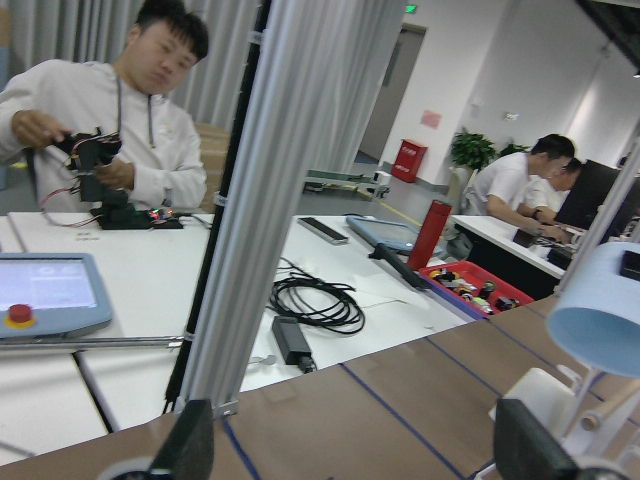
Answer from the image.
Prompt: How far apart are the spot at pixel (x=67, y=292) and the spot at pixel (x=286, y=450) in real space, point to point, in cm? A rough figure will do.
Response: Roughly 44 cm.

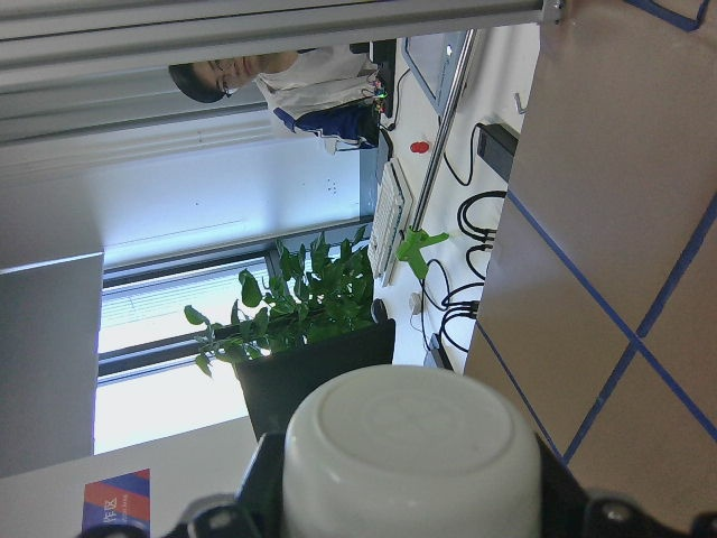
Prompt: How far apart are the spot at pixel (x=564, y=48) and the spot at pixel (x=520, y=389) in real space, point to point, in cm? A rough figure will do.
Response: Roughly 43 cm.

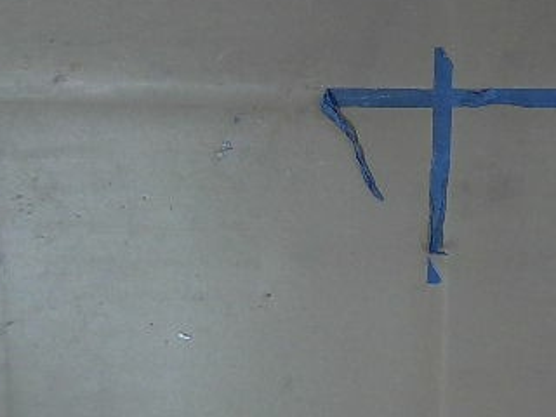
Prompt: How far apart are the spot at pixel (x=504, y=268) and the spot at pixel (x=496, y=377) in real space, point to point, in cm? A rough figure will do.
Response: Roughly 6 cm.

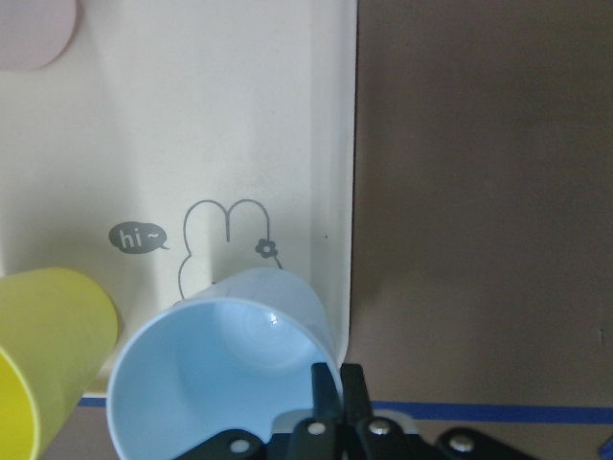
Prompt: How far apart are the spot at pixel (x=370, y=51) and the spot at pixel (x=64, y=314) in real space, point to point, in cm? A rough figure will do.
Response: Roughly 17 cm.

